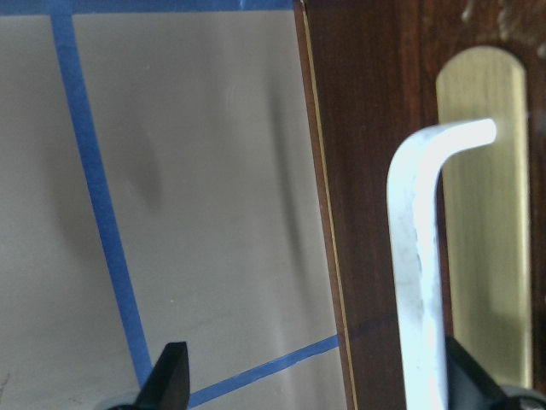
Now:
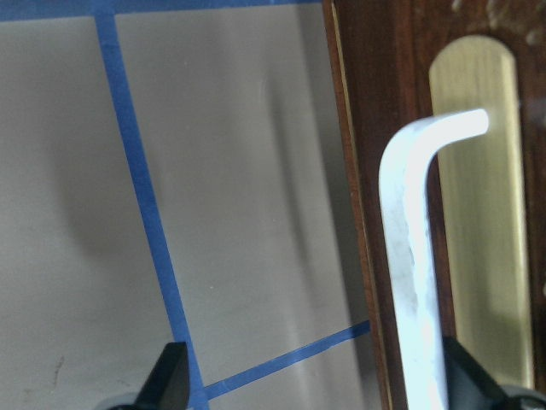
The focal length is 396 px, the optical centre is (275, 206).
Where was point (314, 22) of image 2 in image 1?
[286, 29]
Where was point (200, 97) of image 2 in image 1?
[164, 103]
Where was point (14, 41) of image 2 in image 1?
out of view
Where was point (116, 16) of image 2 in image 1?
[74, 16]
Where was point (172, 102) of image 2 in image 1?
[133, 107]
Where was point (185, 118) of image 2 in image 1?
[147, 124]
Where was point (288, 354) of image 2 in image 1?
[253, 370]
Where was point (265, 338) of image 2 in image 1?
[229, 353]
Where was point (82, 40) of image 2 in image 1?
[36, 40]
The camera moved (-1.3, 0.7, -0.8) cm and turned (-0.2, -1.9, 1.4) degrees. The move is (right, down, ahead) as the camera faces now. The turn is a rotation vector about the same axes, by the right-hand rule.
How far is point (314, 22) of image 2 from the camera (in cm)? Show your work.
In image 1: (286, 29)
Lens distortion: small
Corrected for the turn = (286, 29) rotated by (0.2, 1.9, -1.4) degrees = (295, 27)
Shift in x = 295 - 314 = -19 px
Pixels from centre = 295 - 275 = 20 px
Depth = (focal length * move right - pixels from centre * move ahead) / shift = (396 * (-1.3) - 20 * (-0.8)) / (-19) = (-514.8 - (-16)) / (-19) = -498.8 / (-19) = 26.3 cm
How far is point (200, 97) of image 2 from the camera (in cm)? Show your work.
In image 1: (164, 103)
Lens distortion: small
Corrected for the turn = (164, 103) rotated by (0.2, 1.9, -1.4) degrees = (175, 105)
Shift in x = 175 - 200 = -25 px
Pixels from centre = 175 - 275 = -100 px
Depth = (focal length * move right - pixels from centre * move ahead) / shift = (396 * (-1.3) - (-100) * (-0.8)) / (-25) = (-514.8 - 80) / (-25) = -594.8 / (-25) = 23.8 cm
